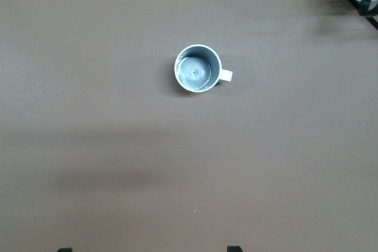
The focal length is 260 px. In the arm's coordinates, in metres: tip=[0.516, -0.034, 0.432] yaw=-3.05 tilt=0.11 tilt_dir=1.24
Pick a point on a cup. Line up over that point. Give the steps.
Cup: pixel (197, 68)
Where the gripper would land: (170, 140)
Gap right in the picture: about 0.056 m
Gap up in the picture: about 0.153 m
Picture right, in the arm's axes = (cos(yaw), sin(yaw)) = (cos(-3.05), sin(-3.05)) = (-0.996, -0.091)
Picture up, in the arm's axes = (-sin(yaw), cos(yaw)) = (0.091, -0.996)
Move = gap right * picture right + gap up * picture up = 0.056 * (-0.996, -0.091) + 0.153 * (0.091, -0.996) = (-0.042, -0.157) m
Goal = tip + move = (0.516, -0.034) + (-0.042, -0.157) = (0.474, -0.191) m
Length of the move = sqrt((-0.042)^2 + (-0.157)^2) = 0.163 m
Lined up already (within 0.02 m)? 0.163 >= 0.02, so no
